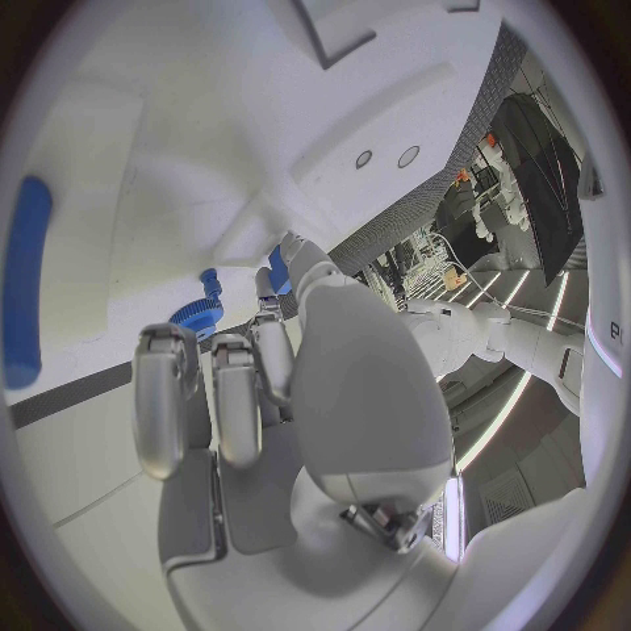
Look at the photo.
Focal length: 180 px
point (410, 186) depth from viewpoint: 16.4 centimetres
point (391, 233) → point (246, 283) length: 32.3 centimetres
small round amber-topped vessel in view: no
far object the blue gear vs point (341, 186): the blue gear
